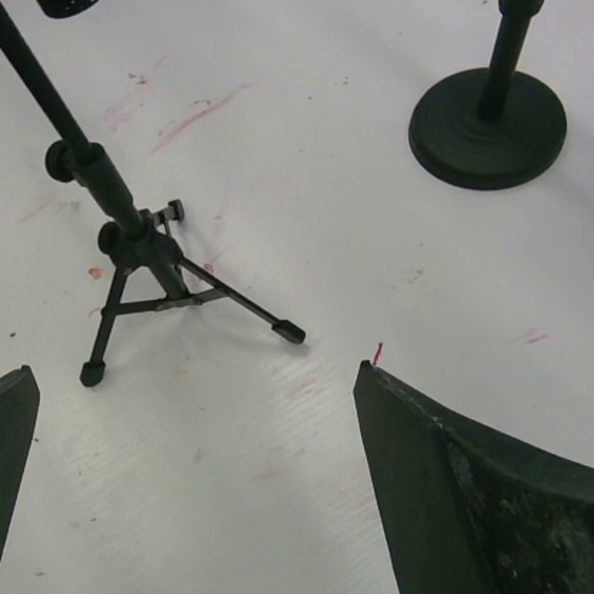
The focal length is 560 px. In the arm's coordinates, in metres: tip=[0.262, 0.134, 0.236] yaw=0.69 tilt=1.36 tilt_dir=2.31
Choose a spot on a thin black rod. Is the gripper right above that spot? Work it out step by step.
Thin black rod: at (514, 27)
Going straight down, the gripper lands at: (281, 505)
Error right in the picture ≈ 0.170 m
Error up in the picture ≈ 0.259 m
Picture right, in the arm's axes = (cos(yaw), sin(yaw)) = (cos(0.69), sin(0.69)) = (0.771, 0.637)
Picture up, in the arm's axes = (-sin(yaw), cos(yaw)) = (-0.637, 0.771)
Move = error right * picture right + error up * picture up = 0.170 * (0.771, 0.637) + 0.259 * (-0.637, 0.771) = (-0.034, 0.308) m
Target = tip + move = (0.262, 0.134) + (-0.034, 0.308) = (0.228, 0.442) m
Distance to move = sqrt((-0.034)^2 + 0.308^2) = 0.310 m
Lined up (within 0.02 m)? 0.310 >= 0.02, so no
